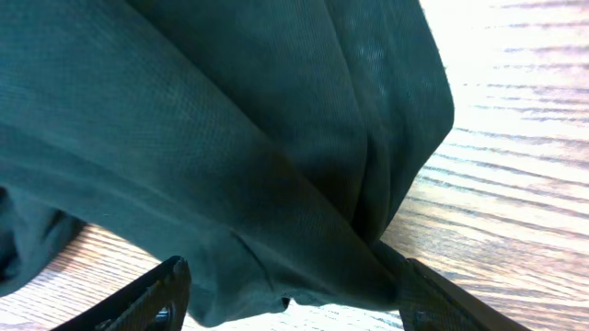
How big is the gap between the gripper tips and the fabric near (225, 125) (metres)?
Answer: roughly 0.05 m
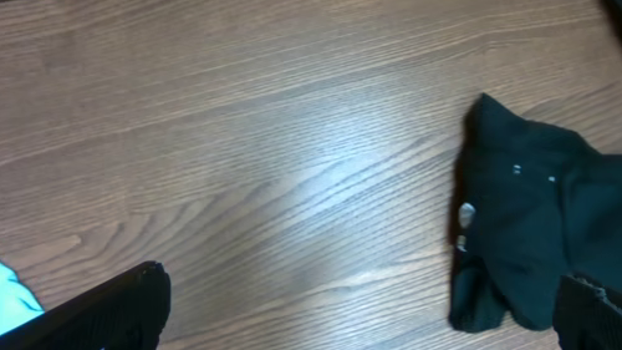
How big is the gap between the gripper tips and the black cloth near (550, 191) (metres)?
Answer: roughly 0.37 m
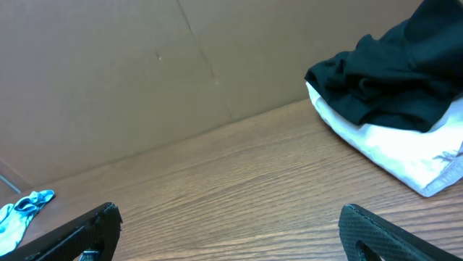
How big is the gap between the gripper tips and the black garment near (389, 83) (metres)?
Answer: roughly 0.29 m
